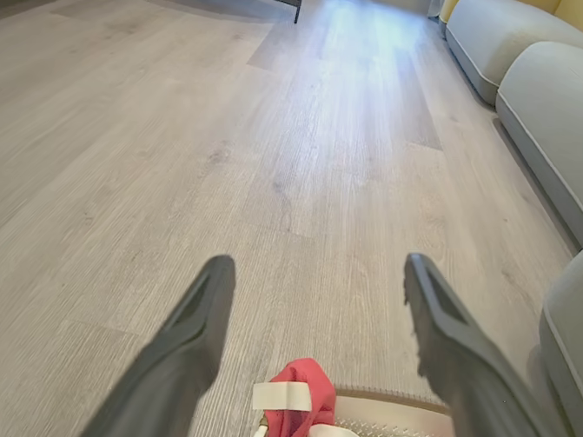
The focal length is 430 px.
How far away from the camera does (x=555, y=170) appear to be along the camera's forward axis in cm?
114.6

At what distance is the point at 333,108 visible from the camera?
1.45 meters

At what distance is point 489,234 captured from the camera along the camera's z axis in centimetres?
103.2

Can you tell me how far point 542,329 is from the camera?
2.196 feet

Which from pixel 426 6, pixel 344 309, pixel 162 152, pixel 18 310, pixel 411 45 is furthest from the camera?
pixel 426 6

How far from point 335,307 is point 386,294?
11.5 cm

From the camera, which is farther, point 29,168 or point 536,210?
point 536,210

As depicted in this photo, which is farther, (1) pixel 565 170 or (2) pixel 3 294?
(1) pixel 565 170

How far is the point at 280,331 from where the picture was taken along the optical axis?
2.258ft

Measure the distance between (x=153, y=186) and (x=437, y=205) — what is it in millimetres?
695

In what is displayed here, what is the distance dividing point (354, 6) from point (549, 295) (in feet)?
9.22

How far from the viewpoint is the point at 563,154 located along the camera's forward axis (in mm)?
1123

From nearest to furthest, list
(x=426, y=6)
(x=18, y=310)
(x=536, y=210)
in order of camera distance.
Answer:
(x=18, y=310) < (x=536, y=210) < (x=426, y=6)

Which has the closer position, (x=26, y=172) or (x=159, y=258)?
(x=159, y=258)

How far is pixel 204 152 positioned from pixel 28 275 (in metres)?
0.49

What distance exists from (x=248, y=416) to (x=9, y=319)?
364 millimetres

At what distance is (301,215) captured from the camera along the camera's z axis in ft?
3.07

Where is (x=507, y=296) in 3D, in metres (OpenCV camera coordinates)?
(0.455, 0.166, 0.857)

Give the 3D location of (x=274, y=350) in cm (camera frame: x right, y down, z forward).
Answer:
(-2.7, 20.3, 65.8)

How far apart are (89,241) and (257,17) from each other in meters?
1.72

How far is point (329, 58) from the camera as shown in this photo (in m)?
1.87

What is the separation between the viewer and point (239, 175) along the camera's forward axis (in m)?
1.02

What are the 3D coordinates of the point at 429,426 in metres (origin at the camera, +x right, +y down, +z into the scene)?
(0.157, 0.238, 0.471)
